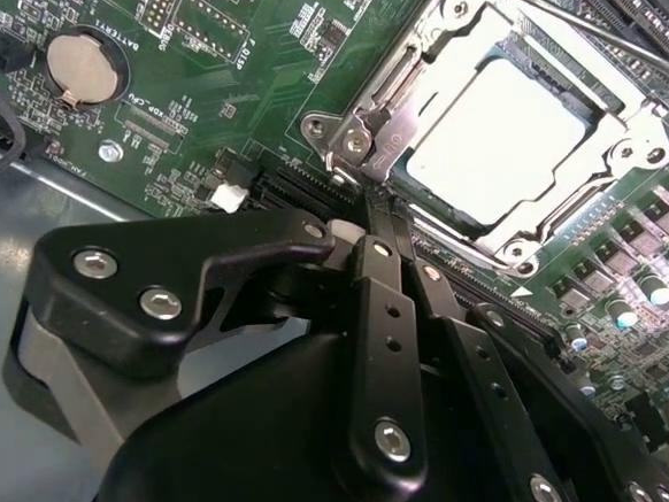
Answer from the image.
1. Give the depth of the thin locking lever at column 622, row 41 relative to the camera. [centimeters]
I'd estimate 12 cm.
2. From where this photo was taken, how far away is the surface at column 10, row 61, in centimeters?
Roughly 13 cm from the viewpoint.
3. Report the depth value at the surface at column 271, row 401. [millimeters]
69 mm, roughly.
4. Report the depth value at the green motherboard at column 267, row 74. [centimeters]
14 cm.
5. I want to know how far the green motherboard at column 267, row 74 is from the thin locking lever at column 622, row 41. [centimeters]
The distance is about 10 cm.
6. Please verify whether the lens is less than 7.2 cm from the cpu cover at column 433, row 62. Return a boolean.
false
